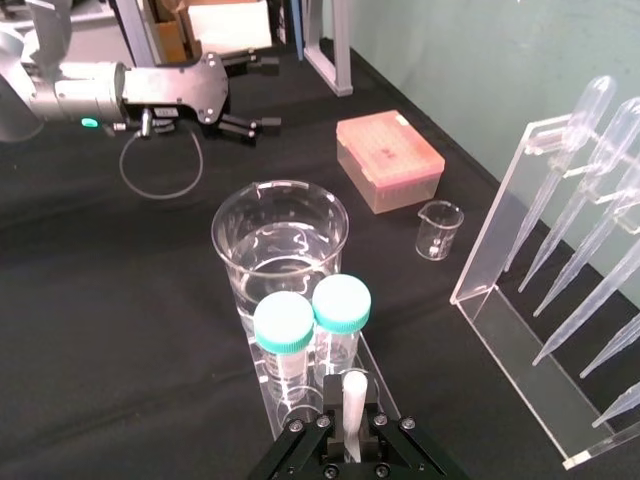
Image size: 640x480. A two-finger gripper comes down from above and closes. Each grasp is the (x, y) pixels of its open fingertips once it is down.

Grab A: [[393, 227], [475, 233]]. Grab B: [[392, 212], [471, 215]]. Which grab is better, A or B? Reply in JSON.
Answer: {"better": "A", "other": "slips"}

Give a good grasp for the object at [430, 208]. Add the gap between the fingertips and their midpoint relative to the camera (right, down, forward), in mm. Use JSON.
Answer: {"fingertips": [[405, 226], [466, 243]], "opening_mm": 63, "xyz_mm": [114, -12, 404]}

